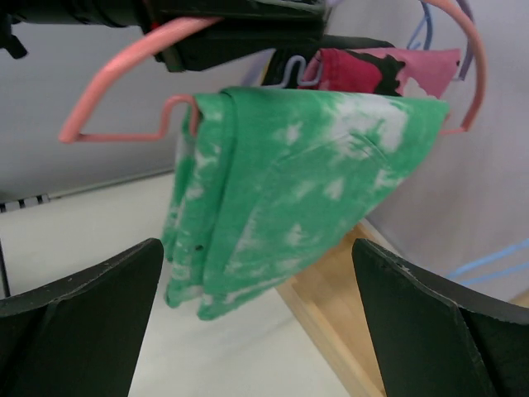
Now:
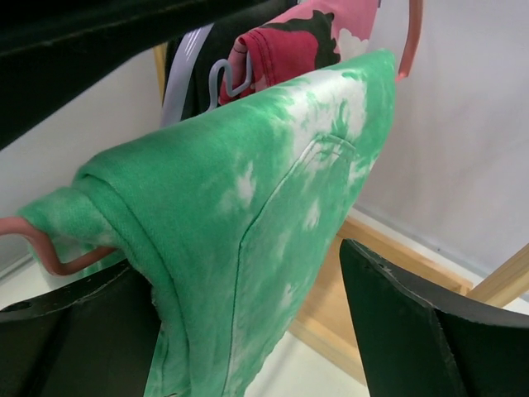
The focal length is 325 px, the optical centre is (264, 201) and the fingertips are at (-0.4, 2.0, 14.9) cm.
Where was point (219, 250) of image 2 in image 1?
[263, 156]
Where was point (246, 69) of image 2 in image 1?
[317, 72]
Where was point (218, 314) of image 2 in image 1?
[246, 193]
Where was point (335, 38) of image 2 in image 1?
[401, 81]
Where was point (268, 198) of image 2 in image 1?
[303, 149]
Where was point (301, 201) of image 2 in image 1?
[327, 169]
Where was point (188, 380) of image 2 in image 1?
[215, 224]
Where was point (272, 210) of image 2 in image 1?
[303, 158]
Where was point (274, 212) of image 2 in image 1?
[304, 161]
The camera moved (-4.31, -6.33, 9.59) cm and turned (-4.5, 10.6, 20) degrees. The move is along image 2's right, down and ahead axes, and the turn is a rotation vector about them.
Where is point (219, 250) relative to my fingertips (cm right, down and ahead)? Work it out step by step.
In image 1: (263, 156)
Lens distortion: small
With the camera's turn undone = (263, 156) rotated by (4.5, -10.6, -20) degrees = (182, 143)
Shift in y = 143 - 250 = -107 px
Pixels from centre = 143 - 201 = -58 px
Depth = (focal length * move down - pixels from centre * move ahead) / shift = (325 * (-6.33) - (-58) * 9.59) / (-107) = (-2057.25 - (-556.22)) / (-107) = -1501.03 / (-107) = 14.0 cm
Right of the camera = (x - centre x) * depth / focal length = (219 - 264) * 14.0 / 325 = -1.9 cm
Down from the camera = (y - centre y) * depth / focal length = (250 - 201) * 14.0 / 325 = 2.1 cm
From the fingertips = (right, down, depth) - fingertips = (-1.9, 2.1, 14.0) - (-0.4, 2.0, 14.9) = (-1.5, 0.1, -0.9) cm
Between the fingers? yes
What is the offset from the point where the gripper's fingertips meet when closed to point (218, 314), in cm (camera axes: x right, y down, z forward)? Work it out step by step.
In image 1: (246, 193)
Lens distortion: small
With the camera's turn undone = (246, 193) rotated by (4.5, -10.6, -20) degrees = (179, 185)
Shift in y = 185 - 314 = -129 px
Pixels from centre = 185 - 201 = -16 px
Depth = (focal length * move down - pixels from centre * move ahead) / shift = (325 * (-6.33) - (-16) * 9.59) / (-129) = (-2057.25 - (-153.44)) / (-129) = -1903.81 / (-129) = 14.8 cm
Right of the camera = (x - centre x) * depth / focal length = (218 - 264) * 14.8 / 325 = -2.1 cm
Down from the camera = (y - centre y) * depth / focal length = (314 - 201) * 14.8 / 325 = 5.1 cm
From the fingertips = (right, down, depth) - fingertips = (-2.1, 5.1, 14.8) - (-0.4, 2.0, 14.9) = (-1.7, 3.1, -0.1) cm
Between the fingers? no
